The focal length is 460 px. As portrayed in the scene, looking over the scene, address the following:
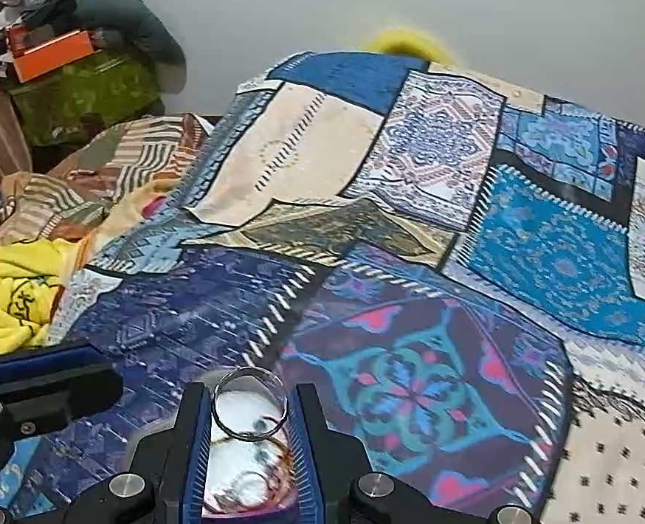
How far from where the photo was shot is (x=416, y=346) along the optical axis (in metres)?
0.30

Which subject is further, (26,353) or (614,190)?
(614,190)

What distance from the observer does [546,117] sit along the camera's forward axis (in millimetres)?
637

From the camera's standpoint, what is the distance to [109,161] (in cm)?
106.1

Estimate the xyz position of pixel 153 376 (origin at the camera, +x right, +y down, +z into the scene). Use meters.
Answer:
(-0.118, 0.081, 0.299)

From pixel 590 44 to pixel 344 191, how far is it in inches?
42.45

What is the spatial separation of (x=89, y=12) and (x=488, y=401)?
1.67 m

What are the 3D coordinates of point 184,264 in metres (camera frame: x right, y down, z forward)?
(-0.124, 0.002, 0.398)

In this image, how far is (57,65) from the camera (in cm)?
127.4

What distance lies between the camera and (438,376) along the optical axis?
0.28m

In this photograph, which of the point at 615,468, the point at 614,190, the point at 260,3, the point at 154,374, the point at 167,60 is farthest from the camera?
the point at 167,60

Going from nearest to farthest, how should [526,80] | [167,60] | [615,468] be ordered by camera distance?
[615,468], [526,80], [167,60]

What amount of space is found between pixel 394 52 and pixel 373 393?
4.371 feet

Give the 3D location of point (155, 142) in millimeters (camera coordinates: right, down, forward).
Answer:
(-404, -302, 1047)

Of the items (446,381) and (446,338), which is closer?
(446,381)

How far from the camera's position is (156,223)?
51.5cm

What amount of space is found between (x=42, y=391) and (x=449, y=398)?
0.756 feet

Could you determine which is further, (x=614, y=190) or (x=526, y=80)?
(x=526, y=80)

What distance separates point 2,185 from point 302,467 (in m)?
1.16

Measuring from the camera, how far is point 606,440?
0.24 meters

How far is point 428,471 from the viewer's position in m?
0.24

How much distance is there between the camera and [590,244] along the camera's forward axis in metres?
0.53

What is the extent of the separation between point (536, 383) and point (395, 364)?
10.1 centimetres
